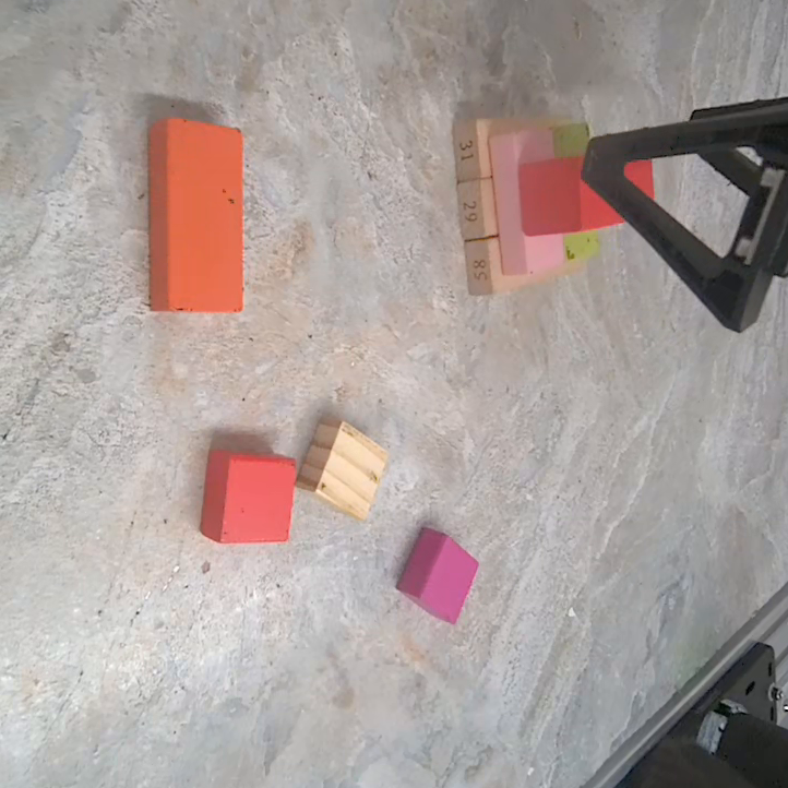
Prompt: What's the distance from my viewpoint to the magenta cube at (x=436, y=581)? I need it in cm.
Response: 33.3 centimeters

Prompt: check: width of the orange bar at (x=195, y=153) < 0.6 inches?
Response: no

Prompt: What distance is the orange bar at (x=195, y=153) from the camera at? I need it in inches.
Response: 9.8 inches

